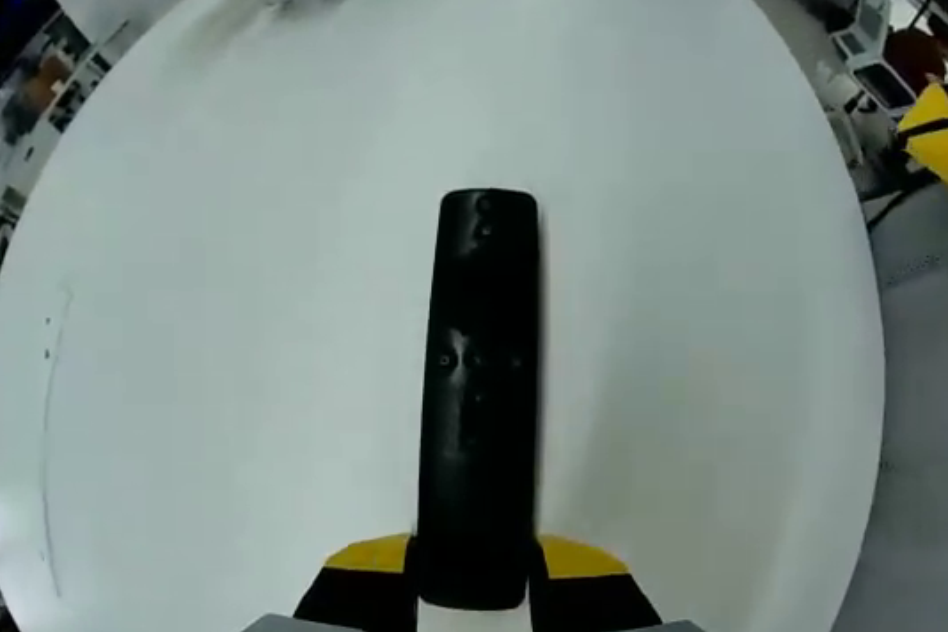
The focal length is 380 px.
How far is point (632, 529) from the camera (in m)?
0.123
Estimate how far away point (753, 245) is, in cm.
14.2
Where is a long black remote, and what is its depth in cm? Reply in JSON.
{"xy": [474, 540], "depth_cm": 10.5}
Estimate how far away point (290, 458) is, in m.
0.134
